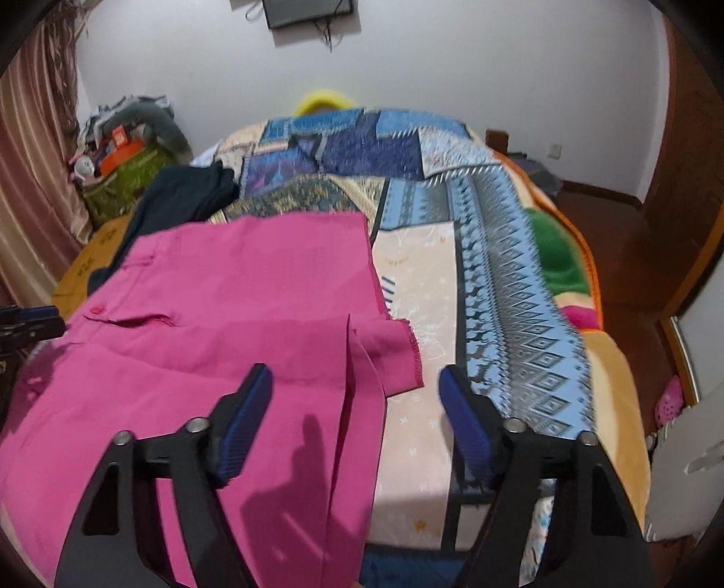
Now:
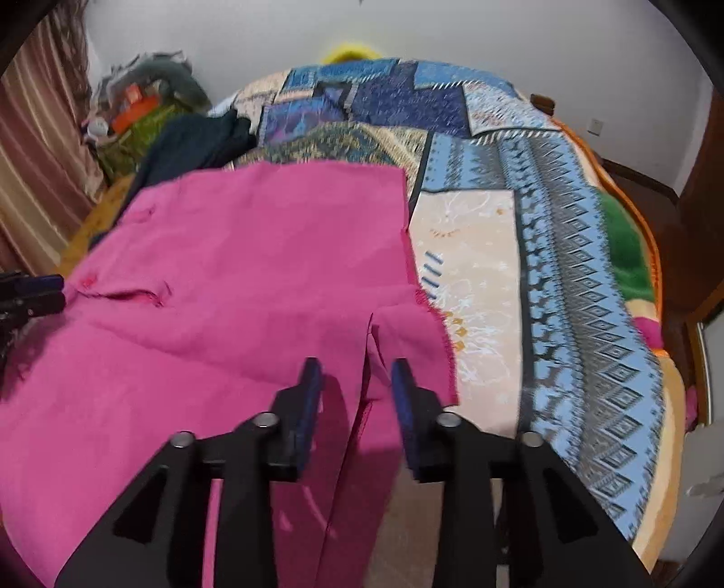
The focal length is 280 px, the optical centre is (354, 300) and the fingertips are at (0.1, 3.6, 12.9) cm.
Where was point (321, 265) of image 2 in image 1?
[300, 293]
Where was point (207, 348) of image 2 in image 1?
[208, 363]
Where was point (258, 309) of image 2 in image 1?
[252, 330]
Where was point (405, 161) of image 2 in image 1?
[365, 206]
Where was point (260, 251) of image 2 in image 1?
[252, 286]
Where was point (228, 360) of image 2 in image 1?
[227, 372]
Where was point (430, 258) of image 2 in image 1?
[385, 281]
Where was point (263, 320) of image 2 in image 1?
[257, 338]
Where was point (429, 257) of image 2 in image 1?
[384, 280]
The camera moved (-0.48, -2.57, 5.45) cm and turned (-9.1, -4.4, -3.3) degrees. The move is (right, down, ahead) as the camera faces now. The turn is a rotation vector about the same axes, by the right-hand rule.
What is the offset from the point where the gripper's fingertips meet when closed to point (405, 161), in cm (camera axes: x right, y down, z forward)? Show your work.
Match in image 1: (365, 206)
Lens distortion: too large to triangulate
Estimated depth: about 26.4 cm
Right of the camera: about 5.3 cm
Down from the camera: about -14.5 cm
Offset = (right, down, depth) - fingertips = (5.3, -14.5, 26.4) - (0.1, 3.6, 12.9) = (5.2, -18.1, 13.5) cm
Would closing now pinch that exact spot? no
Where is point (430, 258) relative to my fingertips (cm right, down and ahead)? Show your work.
Match in image 1: (385, 281)
Lens distortion: too large to triangulate
Estimated depth: about 20.2 cm
Right of the camera: about 5.7 cm
Down from the camera: about -3.1 cm
Offset = (right, down, depth) - fingertips = (5.7, -3.1, 20.2) - (0.1, 3.6, 12.9) = (5.6, -6.7, 7.3) cm
Would closing now pinch that exact spot? no
